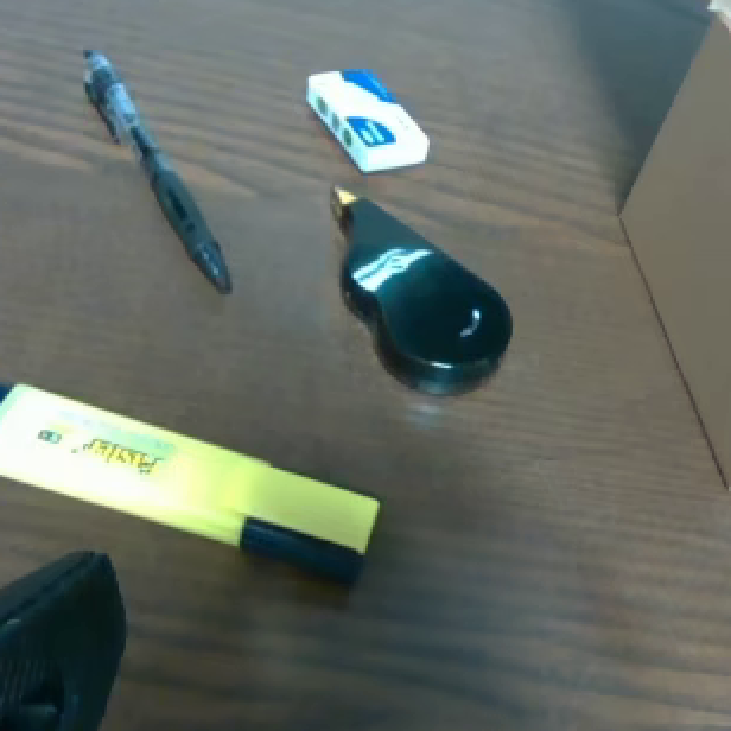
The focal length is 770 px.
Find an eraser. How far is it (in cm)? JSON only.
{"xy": [376, 131], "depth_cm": 31.5}
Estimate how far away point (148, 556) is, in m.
0.207
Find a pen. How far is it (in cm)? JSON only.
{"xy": [100, 84], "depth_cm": 30.9}
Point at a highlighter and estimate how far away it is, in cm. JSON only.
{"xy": [32, 435], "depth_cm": 20.6}
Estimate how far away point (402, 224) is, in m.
0.286
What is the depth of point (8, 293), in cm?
24.8
